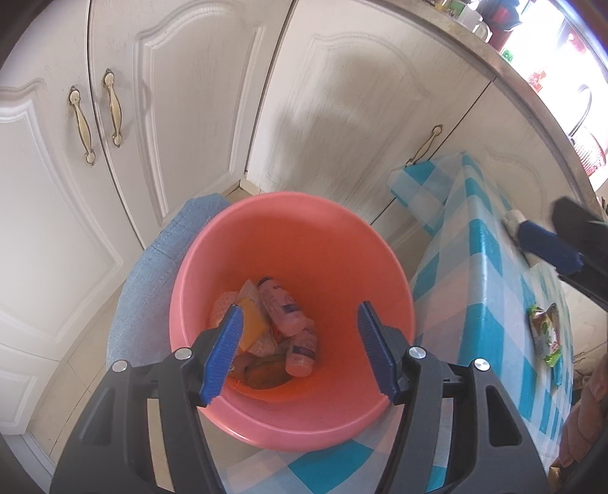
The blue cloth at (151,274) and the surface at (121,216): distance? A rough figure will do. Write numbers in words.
three hundred three millimetres
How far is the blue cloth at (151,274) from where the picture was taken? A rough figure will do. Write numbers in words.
one hundred seventy-one millimetres
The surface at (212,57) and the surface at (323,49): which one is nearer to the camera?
the surface at (212,57)
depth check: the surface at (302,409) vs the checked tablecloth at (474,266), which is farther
the surface at (302,409)
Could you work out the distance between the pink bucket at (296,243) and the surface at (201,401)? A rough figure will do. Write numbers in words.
two hundred twenty-one millimetres
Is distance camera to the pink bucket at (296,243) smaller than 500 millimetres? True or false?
true
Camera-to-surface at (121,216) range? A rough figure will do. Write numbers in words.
three hundred fifty-seven millimetres
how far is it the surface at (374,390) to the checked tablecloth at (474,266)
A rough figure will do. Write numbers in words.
one hundred forty millimetres
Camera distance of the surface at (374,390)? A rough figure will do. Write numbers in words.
one hundred seventy-four millimetres
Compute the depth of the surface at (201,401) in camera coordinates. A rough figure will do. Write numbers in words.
fifty-eight millimetres
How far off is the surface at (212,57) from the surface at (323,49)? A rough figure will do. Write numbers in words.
two hundred twenty-seven millimetres
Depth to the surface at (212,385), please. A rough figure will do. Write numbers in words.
sixty-eight millimetres
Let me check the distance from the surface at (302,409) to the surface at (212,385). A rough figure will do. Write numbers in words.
one hundred seventy millimetres
